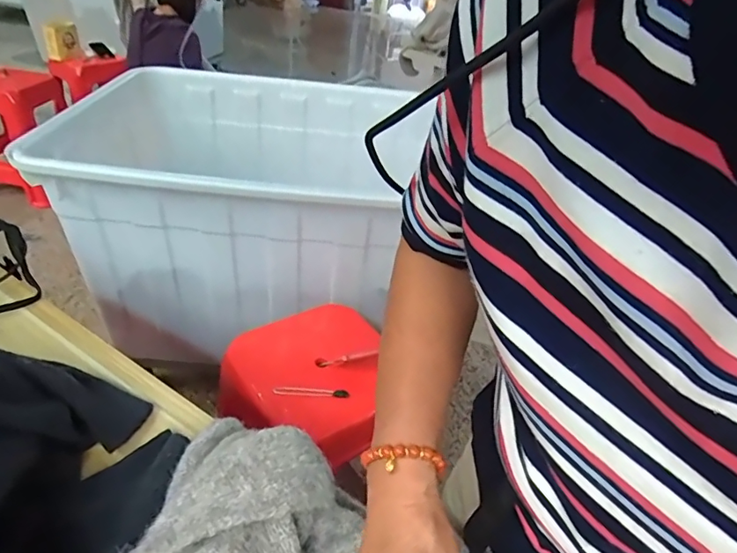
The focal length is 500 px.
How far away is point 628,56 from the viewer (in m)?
0.191

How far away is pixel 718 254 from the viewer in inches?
6.56

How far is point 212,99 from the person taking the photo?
1.450 meters

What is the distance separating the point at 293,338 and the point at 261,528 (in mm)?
589

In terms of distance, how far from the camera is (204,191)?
3.075 ft

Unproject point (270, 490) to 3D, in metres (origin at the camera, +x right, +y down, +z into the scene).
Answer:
(-0.085, 0.186, 0.429)

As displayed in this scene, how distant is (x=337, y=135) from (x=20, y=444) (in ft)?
4.259

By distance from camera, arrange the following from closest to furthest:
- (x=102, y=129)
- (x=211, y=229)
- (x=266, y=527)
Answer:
(x=266, y=527) < (x=211, y=229) < (x=102, y=129)

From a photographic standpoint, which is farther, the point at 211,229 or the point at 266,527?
the point at 211,229

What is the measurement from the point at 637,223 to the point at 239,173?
1.388 metres

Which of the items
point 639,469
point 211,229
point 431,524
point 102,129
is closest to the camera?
point 639,469

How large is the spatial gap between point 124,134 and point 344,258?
666mm

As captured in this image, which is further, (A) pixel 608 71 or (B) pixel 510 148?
(B) pixel 510 148

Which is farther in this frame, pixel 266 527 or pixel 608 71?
pixel 266 527

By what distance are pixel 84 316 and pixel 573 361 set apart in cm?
171.5

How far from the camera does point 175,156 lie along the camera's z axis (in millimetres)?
1360

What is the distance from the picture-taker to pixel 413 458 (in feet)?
1.034

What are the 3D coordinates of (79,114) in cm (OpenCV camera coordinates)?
(-67.4, -37.9, 113.1)

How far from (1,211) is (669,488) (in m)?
2.492

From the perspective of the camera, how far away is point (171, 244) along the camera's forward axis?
1042 mm

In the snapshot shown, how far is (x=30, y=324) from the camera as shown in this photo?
0.658m

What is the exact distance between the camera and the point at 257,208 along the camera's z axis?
972mm

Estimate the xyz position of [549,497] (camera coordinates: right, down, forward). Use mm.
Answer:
(104, 126, 289)
